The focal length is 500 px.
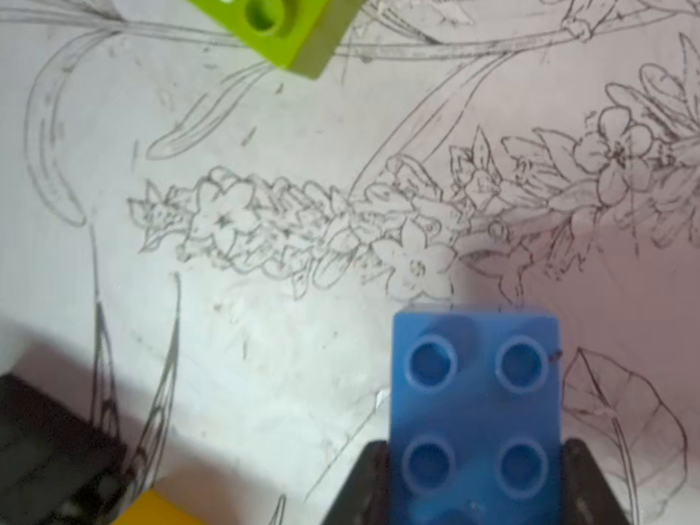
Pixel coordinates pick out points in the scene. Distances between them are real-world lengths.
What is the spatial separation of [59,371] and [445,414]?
0.119 meters

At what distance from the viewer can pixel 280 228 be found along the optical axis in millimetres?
139

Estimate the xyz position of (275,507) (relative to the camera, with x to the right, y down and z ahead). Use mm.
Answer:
(-17, 60, 156)

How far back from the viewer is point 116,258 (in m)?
0.153

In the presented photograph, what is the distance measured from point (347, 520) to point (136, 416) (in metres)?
0.097

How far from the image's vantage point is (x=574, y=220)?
4.57 inches

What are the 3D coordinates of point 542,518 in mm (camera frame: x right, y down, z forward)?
(33, 40, 86)

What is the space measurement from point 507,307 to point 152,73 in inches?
4.21

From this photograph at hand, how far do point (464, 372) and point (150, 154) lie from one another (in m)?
0.100

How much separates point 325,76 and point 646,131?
8.1cm

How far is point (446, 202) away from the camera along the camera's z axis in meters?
0.125

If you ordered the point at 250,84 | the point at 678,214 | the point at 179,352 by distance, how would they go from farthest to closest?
the point at 179,352 > the point at 250,84 > the point at 678,214

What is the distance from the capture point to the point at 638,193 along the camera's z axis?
0.110 metres

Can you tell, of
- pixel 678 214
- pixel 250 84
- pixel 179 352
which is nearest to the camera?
pixel 678 214

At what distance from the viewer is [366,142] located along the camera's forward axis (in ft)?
0.418

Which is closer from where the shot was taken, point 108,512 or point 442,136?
point 442,136

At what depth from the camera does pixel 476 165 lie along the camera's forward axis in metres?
0.121

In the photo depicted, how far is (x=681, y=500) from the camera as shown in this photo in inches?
4.82

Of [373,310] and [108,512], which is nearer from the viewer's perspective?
[373,310]

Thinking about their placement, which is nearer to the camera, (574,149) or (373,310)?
(574,149)

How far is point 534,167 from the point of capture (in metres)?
0.116

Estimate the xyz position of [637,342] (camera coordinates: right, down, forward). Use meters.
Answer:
(0.073, 0.019, 0.118)
